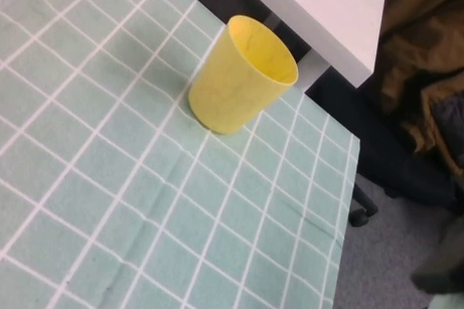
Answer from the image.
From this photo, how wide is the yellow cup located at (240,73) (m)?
0.067 meters
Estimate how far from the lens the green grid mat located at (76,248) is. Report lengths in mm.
401 millimeters
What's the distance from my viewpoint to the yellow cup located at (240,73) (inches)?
20.0 inches
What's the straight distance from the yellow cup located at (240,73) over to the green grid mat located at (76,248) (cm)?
20.7 centimeters
